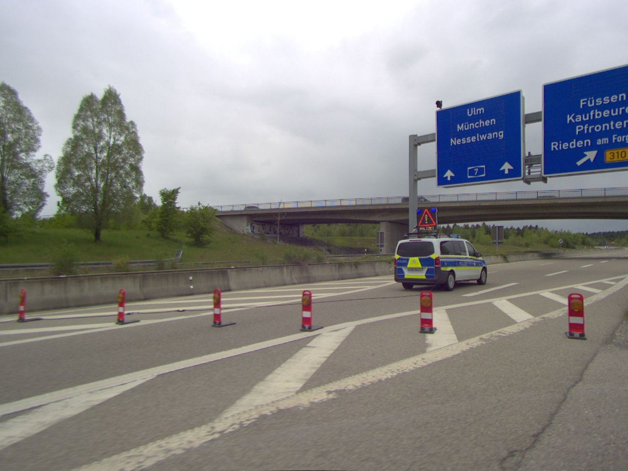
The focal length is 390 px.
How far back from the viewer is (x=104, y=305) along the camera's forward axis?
11503mm

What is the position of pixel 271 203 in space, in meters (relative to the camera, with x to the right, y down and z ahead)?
(-7.25, -5.32, 66.21)

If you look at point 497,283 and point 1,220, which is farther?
point 1,220

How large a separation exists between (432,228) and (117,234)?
3900cm

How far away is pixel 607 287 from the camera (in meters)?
14.4

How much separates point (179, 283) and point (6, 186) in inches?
1188

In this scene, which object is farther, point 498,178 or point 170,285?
point 498,178

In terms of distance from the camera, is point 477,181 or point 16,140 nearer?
point 477,181

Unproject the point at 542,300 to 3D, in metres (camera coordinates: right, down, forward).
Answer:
(6.52, 1.80, 11.05)

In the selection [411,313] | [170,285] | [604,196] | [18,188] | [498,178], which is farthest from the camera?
[604,196]

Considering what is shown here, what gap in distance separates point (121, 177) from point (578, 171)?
116 ft

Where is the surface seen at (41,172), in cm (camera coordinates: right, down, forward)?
(-2511, -551, 3544)

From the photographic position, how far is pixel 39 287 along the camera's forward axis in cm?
1059

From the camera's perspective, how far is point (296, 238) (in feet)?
246

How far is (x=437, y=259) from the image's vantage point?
1352 cm

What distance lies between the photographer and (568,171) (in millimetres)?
21099

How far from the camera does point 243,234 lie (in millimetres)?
67574

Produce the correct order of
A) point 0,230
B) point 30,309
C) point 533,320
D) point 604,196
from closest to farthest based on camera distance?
point 533,320, point 30,309, point 0,230, point 604,196

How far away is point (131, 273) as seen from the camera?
1268 centimetres

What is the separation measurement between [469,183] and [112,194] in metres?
30.3

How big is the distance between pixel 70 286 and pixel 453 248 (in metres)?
12.3

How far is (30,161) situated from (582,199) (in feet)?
203

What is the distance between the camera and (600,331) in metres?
6.83
